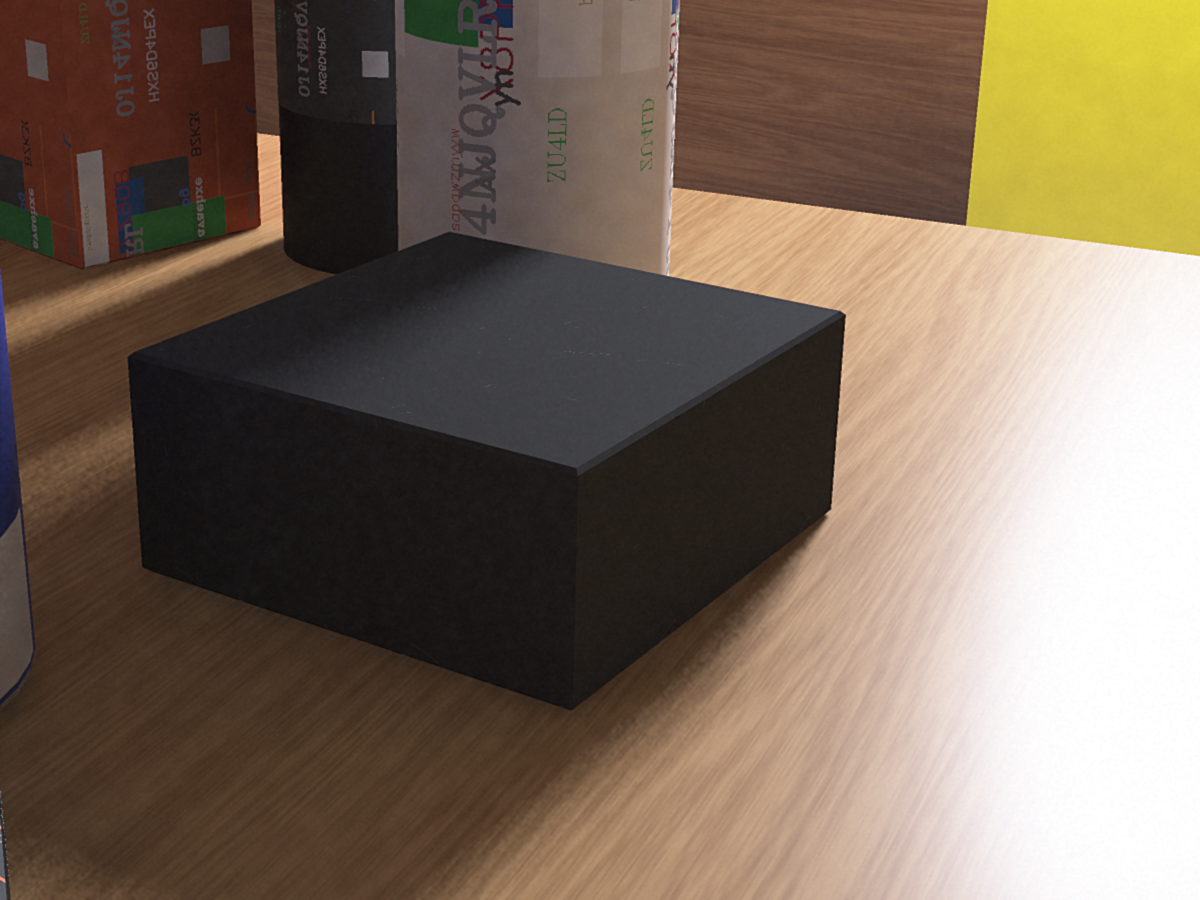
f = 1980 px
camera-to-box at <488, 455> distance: 30 cm
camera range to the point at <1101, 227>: 219 cm
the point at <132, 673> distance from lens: 31 cm
